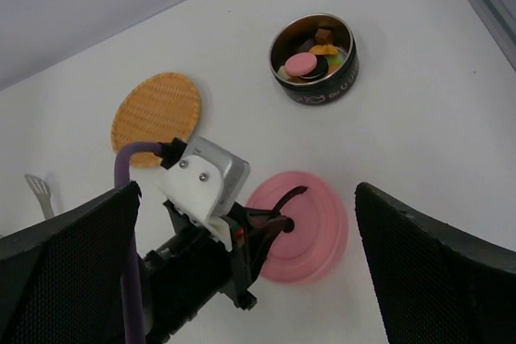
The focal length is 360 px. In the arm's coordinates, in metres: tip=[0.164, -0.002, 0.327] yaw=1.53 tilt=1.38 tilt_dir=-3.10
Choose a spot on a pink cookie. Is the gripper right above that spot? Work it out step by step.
Pink cookie: at (301, 63)
Spot straight below the gripper: (356, 279)
Error right in the picture ≈ -0.028 m
Error up in the picture ≈ 0.275 m
Picture right, in the arm's axes = (cos(yaw), sin(yaw)) = (cos(1.53), sin(1.53)) = (0.041, 0.999)
Picture up, in the arm's axes = (-sin(yaw), cos(yaw)) = (-0.999, 0.041)
Move = error right · picture right + error up · picture up = -0.028 · (0.041, 0.999) + 0.275 · (-0.999, 0.041) = (-0.276, -0.017) m
Target = tip + move = (0.164, -0.002) + (-0.276, -0.017) = (-0.112, -0.019) m
Distance to move = √((-0.276)² + (-0.017)²) = 0.277 m
Lined up (within 0.02 m)? 0.277 ≥ 0.02, so no
